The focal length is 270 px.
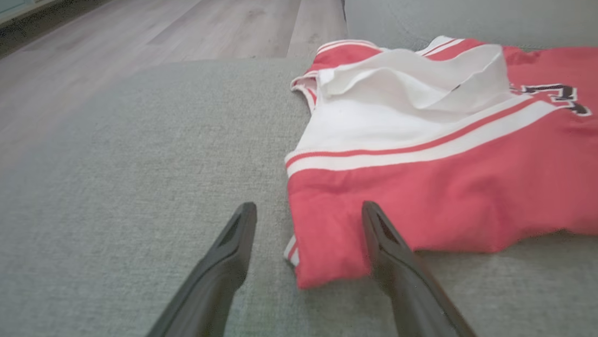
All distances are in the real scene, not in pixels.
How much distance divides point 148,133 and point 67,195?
62 millimetres

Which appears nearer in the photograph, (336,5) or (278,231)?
(278,231)

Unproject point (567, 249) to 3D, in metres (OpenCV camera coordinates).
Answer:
(0.114, 0.034, 0.101)

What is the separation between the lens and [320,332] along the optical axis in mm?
88

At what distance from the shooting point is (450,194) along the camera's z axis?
11.2cm

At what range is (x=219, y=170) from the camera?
0.154 metres

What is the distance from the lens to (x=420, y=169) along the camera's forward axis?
4.82 inches

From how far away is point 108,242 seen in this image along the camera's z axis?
0.125 meters

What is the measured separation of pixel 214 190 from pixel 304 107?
0.304 feet

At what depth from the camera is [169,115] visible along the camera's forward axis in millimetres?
206

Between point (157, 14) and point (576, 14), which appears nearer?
point (576, 14)

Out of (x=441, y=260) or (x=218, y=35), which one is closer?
(x=441, y=260)

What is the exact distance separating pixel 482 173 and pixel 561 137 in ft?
0.196

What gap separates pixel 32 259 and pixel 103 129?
109mm

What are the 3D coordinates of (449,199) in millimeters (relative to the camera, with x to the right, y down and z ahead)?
(65, 13, 111)

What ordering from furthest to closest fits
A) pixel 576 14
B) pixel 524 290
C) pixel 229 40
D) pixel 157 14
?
pixel 157 14
pixel 229 40
pixel 576 14
pixel 524 290

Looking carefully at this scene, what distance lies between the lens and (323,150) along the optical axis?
0.134 metres

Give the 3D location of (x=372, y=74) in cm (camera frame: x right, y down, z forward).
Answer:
(4.6, -5.8, 16.9)

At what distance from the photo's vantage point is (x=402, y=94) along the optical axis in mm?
161

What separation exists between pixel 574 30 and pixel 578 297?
0.526m

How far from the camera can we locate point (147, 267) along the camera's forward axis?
0.370 feet

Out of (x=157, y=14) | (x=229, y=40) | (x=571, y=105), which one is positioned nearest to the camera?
(x=571, y=105)

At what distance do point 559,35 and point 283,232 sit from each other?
549mm
